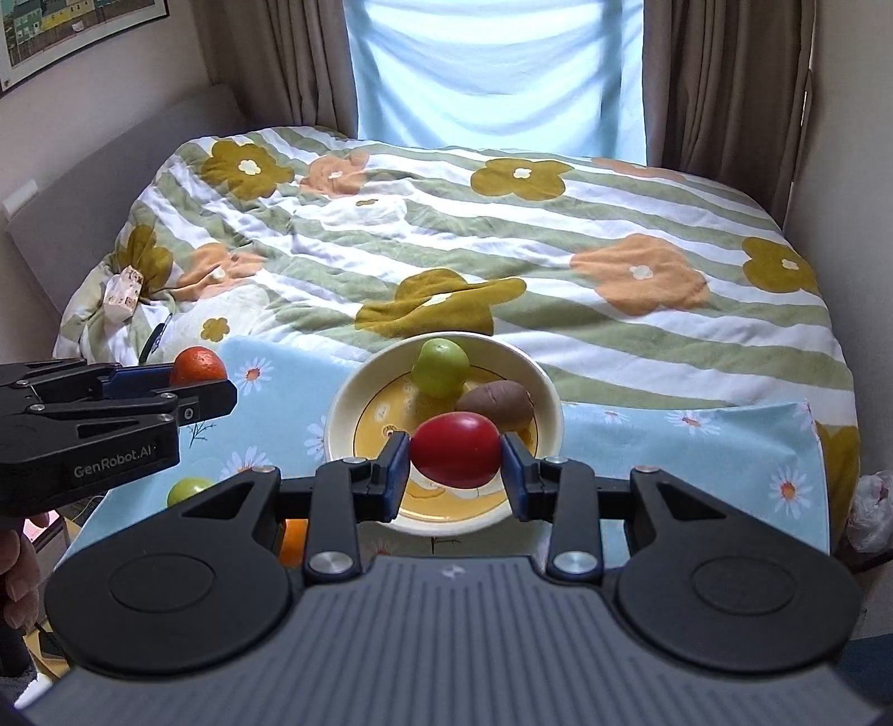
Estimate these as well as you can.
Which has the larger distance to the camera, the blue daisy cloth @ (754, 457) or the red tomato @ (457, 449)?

the blue daisy cloth

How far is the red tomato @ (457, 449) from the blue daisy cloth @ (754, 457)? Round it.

approx. 0.34 m

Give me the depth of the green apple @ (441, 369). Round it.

approx. 0.36 m

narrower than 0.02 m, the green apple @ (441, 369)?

no

